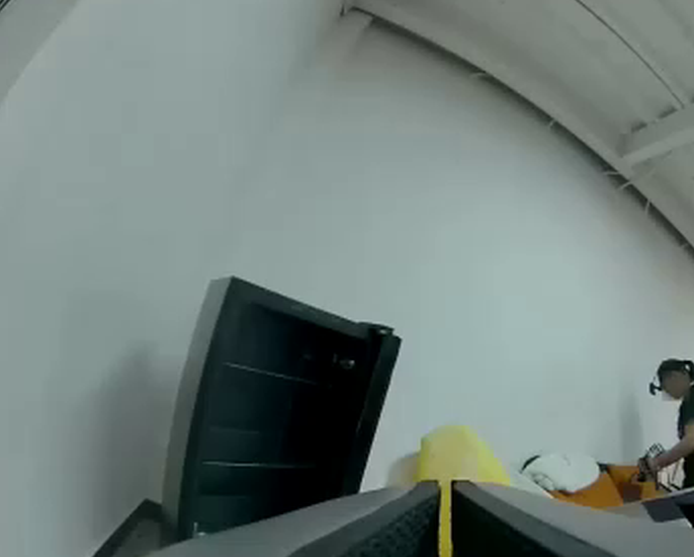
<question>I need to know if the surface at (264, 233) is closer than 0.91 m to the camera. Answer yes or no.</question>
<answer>no</answer>
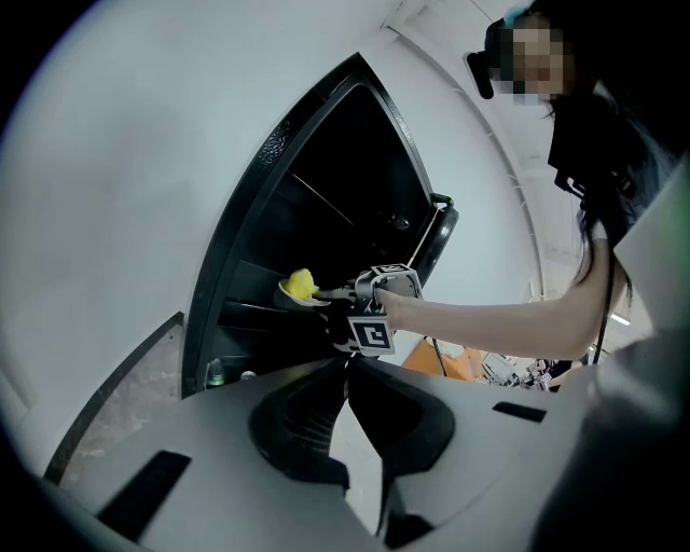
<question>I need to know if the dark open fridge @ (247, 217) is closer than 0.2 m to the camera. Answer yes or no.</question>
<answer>yes</answer>
